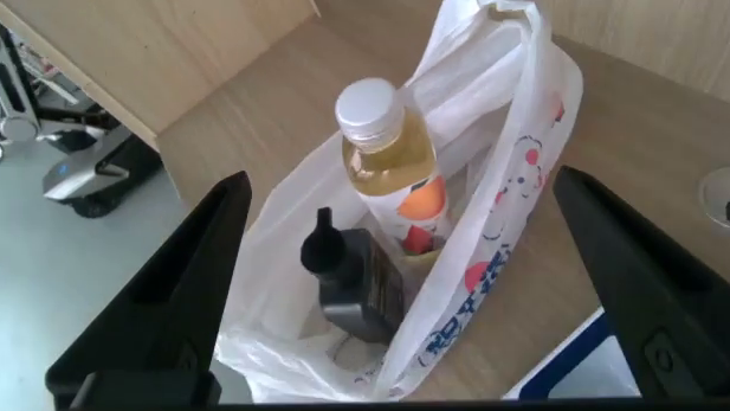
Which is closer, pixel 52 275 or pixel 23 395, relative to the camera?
pixel 23 395

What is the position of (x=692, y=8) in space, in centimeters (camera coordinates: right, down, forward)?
(27.3, -16.4, 31.5)

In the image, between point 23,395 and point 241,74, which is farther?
point 23,395

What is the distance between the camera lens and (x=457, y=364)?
0.302 m

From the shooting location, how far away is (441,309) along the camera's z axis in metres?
0.245

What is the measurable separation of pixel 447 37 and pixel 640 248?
0.948 ft

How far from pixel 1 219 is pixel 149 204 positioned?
2.920 feet

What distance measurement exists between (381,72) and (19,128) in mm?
1541

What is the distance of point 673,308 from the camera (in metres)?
0.071

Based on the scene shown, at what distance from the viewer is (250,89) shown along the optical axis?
0.589 meters

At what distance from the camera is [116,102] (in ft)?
1.808

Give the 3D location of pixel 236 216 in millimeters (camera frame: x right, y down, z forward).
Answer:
(-36, 3, 110)

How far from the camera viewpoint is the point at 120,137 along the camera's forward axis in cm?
155.3

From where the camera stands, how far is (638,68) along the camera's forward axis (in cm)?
38.5

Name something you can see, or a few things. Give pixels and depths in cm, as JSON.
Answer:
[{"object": "bag", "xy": [501, 245], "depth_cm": 27.4}, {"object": "pump bottle", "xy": [351, 281], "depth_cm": 25.0}, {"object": "drink bottle", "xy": [388, 156], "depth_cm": 23.9}]

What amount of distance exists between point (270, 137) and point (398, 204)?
0.996ft

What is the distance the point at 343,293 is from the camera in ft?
0.828

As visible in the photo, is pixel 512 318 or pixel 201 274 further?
pixel 512 318
